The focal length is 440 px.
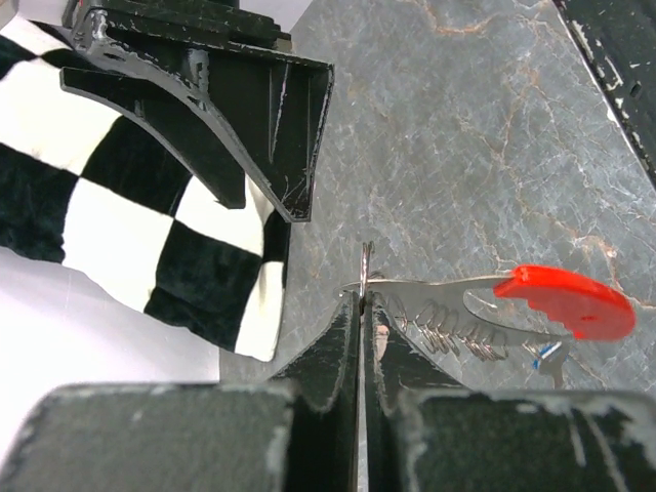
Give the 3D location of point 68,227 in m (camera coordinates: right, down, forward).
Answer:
(-0.357, -0.026, 0.644)

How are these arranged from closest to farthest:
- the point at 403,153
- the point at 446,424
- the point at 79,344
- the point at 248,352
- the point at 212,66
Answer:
the point at 446,424 < the point at 212,66 < the point at 403,153 < the point at 248,352 < the point at 79,344

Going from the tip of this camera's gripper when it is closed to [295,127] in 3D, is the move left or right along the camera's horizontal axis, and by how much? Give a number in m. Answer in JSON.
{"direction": "left", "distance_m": 0.027}

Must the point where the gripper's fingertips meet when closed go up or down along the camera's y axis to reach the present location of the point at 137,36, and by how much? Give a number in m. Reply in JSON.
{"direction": "up", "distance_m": 0.094}

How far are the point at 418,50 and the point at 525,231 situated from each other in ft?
0.90

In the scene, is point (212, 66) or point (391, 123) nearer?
point (212, 66)

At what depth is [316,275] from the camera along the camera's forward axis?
606 millimetres

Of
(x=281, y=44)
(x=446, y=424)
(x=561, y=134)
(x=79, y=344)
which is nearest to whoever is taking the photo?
(x=446, y=424)

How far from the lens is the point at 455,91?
459mm

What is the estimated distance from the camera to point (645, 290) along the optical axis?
0.28 metres

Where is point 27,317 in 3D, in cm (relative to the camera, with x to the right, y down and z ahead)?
(-44.5, 10.6, 69.7)

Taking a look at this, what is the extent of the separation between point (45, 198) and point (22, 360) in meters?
0.24

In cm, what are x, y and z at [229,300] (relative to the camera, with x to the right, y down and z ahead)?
(-14.1, 7.9, 65.7)

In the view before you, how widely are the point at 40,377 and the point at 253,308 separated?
32.2 cm

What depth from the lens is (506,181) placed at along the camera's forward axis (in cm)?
38.9

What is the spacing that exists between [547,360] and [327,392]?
0.31 m

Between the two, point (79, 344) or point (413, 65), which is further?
point (79, 344)

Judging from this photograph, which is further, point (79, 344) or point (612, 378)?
point (79, 344)

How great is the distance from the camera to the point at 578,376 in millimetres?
310

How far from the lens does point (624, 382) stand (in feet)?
0.93

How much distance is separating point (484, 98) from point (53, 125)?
55.7 centimetres

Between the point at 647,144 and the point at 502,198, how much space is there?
0.393 ft

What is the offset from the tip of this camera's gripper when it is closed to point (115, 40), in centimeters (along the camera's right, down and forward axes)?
(-8.5, -9.0, 1.1)

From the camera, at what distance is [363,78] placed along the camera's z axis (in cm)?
60.0

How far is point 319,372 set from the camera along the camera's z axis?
85mm

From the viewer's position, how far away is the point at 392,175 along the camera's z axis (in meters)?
0.52

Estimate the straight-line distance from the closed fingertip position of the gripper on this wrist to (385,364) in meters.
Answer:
0.06
